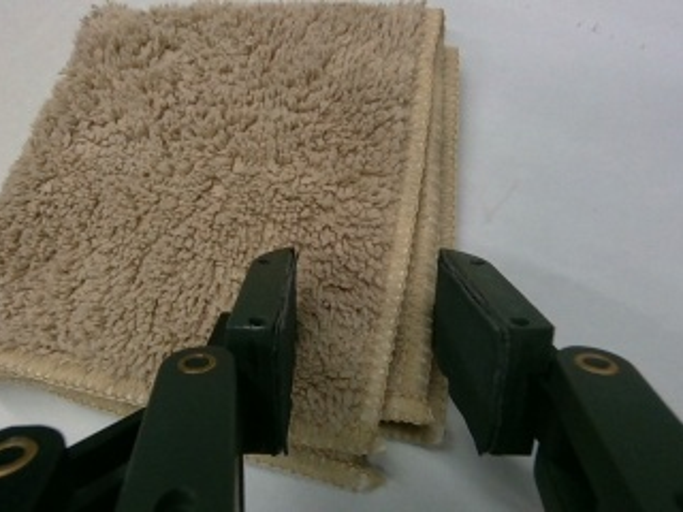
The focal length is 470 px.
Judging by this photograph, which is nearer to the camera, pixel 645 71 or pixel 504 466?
pixel 504 466

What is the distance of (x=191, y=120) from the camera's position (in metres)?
0.125

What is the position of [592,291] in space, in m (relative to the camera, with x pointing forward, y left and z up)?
(0.115, -0.061, -0.009)

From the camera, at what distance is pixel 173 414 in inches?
2.23

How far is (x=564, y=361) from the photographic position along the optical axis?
0.219 ft

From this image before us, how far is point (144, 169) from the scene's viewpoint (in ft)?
0.396

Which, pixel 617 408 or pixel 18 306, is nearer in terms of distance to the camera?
pixel 617 408

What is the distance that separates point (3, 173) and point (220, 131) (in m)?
0.097

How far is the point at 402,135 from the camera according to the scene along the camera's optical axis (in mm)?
107

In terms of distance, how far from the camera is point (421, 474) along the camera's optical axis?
0.342 ft

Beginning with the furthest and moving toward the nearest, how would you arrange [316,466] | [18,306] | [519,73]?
[519,73], [18,306], [316,466]

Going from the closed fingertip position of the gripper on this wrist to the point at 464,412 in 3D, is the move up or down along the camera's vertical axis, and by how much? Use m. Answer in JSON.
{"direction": "down", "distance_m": 0.021}

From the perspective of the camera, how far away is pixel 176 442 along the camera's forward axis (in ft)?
0.172

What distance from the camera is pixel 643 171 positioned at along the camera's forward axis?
12.7 cm

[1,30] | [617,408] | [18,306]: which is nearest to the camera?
[617,408]

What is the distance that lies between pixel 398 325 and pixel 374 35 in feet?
0.272

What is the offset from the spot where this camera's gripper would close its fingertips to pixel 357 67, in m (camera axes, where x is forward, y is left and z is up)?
(0.009, 0.001, 0.056)

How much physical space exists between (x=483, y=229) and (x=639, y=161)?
47 millimetres

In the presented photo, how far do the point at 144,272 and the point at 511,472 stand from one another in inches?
3.64

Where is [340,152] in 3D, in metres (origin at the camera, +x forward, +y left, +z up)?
(0.109, 0.000, 0.024)

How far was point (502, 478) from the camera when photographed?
102mm

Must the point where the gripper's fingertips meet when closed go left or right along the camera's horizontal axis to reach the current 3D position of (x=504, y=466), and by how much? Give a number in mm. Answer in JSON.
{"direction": "right", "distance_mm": 31}

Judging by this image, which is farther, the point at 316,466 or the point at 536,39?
the point at 536,39

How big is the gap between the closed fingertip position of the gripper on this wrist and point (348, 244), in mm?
18

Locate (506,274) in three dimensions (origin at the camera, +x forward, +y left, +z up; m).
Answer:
(0.120, -0.042, -0.005)

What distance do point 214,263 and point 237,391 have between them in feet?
0.144
